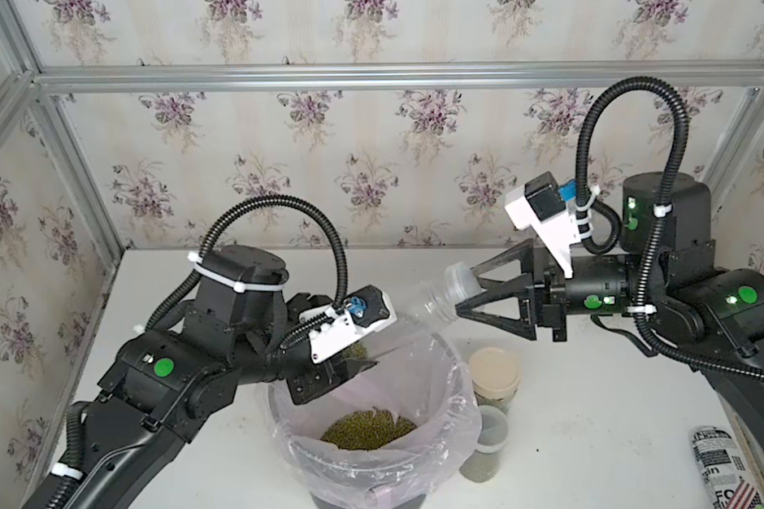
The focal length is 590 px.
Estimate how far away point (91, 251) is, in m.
1.177
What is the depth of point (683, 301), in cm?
48.2
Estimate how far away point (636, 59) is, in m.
0.988
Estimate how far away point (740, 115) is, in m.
1.039
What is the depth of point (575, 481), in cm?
91.8
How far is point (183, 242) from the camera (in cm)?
124.7
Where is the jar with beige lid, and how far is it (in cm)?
(496, 380), 85.6 cm
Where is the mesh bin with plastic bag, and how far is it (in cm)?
(370, 449), 66.1 cm
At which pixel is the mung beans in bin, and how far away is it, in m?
(364, 430), 0.933 m
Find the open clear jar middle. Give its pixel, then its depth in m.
(481, 467), 0.903 m
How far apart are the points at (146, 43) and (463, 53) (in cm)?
50.8
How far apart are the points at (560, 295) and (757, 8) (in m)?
0.732
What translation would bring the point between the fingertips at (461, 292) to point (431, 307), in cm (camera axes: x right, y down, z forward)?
-3.1, 1.6, -1.5
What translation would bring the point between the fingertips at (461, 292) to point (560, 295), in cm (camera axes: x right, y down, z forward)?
7.8, 0.5, -7.8
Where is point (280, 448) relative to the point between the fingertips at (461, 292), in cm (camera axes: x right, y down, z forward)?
-19.5, 17.5, 6.2
